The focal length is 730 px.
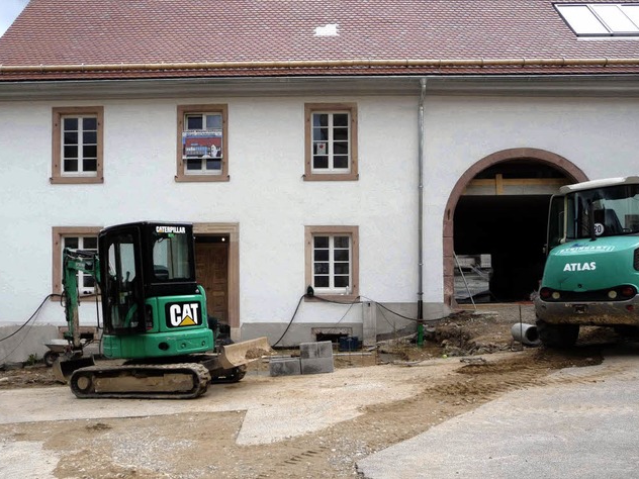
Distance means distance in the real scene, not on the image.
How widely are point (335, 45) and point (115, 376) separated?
33.3 feet

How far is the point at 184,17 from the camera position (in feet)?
63.0

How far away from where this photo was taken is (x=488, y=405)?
8.26m

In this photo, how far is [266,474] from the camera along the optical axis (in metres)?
6.24

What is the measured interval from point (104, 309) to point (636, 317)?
24.9 feet

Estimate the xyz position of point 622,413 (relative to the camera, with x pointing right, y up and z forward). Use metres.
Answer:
(3.17, -1.82, 7.64)

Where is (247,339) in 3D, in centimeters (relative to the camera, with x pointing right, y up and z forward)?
(-161, -221, 1624)

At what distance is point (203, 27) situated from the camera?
1860cm

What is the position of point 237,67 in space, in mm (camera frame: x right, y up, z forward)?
(-1847, 3864, 16378)

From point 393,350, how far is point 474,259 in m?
37.9

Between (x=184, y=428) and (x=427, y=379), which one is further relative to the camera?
(x=427, y=379)

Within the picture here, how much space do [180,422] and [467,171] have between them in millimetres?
9971

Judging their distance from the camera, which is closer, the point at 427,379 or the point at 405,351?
the point at 427,379

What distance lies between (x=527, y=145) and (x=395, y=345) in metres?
5.36

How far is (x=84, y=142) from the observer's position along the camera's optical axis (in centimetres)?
1687

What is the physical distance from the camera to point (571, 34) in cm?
1801

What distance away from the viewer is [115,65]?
16.5 meters

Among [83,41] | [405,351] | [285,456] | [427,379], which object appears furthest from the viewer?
[83,41]

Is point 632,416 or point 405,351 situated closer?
point 632,416

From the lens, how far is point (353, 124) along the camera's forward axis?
53.9 ft

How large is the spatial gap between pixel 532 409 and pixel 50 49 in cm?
1472

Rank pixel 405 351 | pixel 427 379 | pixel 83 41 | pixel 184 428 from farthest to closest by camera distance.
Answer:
pixel 83 41 > pixel 405 351 > pixel 427 379 > pixel 184 428

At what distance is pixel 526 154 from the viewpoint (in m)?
16.3
